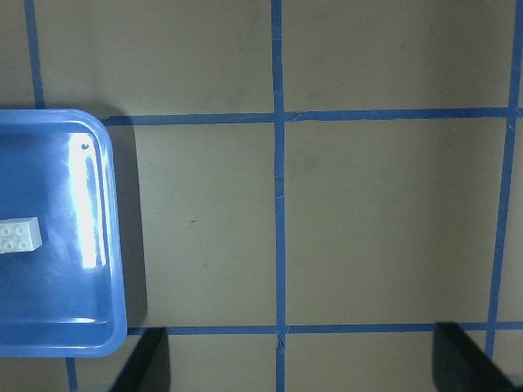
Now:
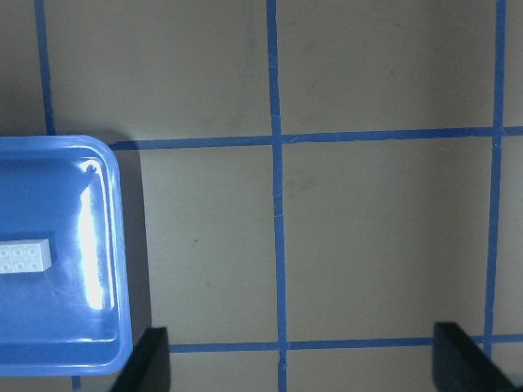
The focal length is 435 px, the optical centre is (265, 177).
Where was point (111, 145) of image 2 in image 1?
[104, 120]
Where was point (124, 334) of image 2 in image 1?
[119, 316]
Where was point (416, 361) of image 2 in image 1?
[417, 347]
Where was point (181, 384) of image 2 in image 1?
[177, 366]
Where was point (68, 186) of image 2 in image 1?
[60, 163]
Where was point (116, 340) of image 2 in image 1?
[110, 321]
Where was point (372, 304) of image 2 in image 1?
[374, 289]
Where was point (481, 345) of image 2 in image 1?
[483, 335]
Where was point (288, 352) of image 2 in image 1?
[287, 335]
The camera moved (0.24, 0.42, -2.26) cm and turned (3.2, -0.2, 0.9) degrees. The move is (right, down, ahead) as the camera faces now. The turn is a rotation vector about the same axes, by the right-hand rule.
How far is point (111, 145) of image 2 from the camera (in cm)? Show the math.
Same point in image 1: (104, 120)
Lens distortion: small
Corrected for the turn = (104, 120) rotated by (-3.2, 0.2, -0.9) degrees = (106, 147)
Shift in x = 106 − 111 = -5 px, too small to triangulate
Depth by eye ≈ 47.5 cm
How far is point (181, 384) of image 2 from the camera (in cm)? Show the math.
Same point in image 1: (177, 366)
Lens distortion: small
Corrected for the turn = (177, 366) rotated by (-3.2, 0.2, -0.9) degrees = (180, 397)
Shift in y = 397 − 384 = 13 px
Pixels from centre = 397 − 177 = 220 px
Depth = (focal length × move down − pixels from centre × move ahead) ÷ shift = (435 × 0.42 − 220 × (-2.26)) ÷ 13 = (182.7 − (-497.2)) ÷ 13 = 679.9 ÷ 13 = 52.3 cm
